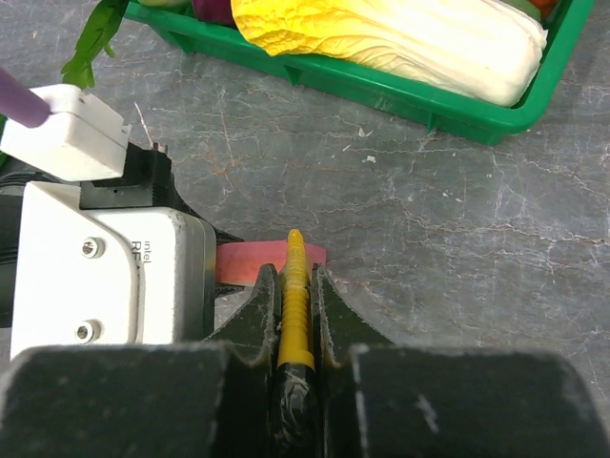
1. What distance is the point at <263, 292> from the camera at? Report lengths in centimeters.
Maybe 11.4 centimeters.
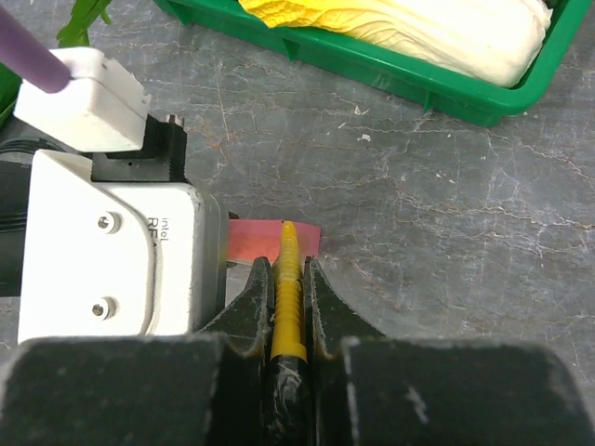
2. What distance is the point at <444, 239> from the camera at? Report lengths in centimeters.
Maybe 26.5 centimeters.
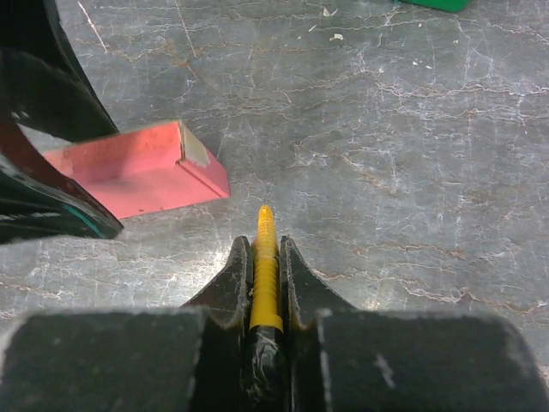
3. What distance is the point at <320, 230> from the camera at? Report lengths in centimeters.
Maybe 24.7 centimeters.
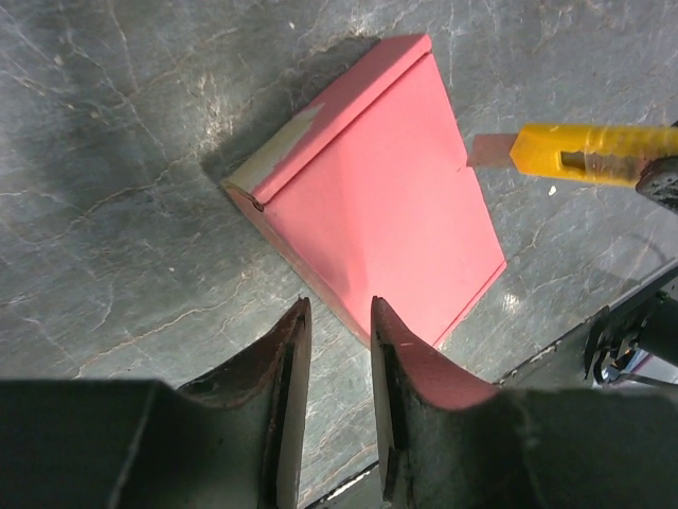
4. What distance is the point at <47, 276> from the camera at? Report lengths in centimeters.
Maybe 12.5 centimeters.
